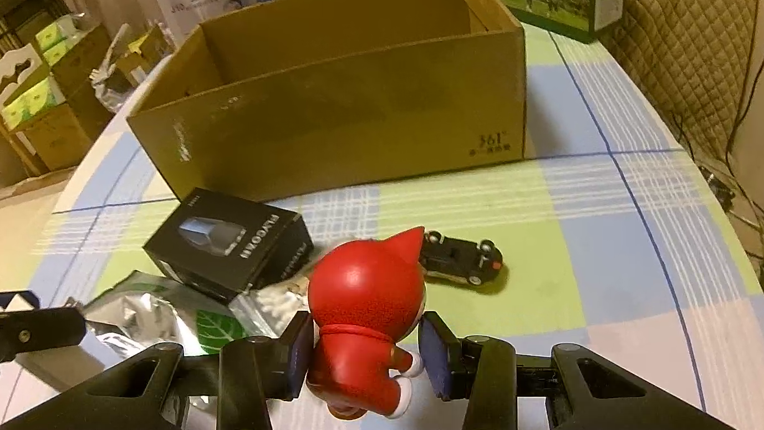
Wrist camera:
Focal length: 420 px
Question: Where would you grab the black product box at (220,244), its left or right side, to pull it in toward the middle of the image?
Answer: right

Question: If only a small patch of counter is free, is the cardboard box at (393,74) the better one to put there rather than the red cat-eared figurine?
Answer: no

Question: If you ran a tape measure from the lens to each object, which of the red cat-eared figurine or the black toy car would give the larger reading?
Answer: the black toy car

Question: Suppose a radar at the camera lens pinged once. Would the echo off the black toy car arrive after the echo off the red cat-eared figurine?
Answer: yes

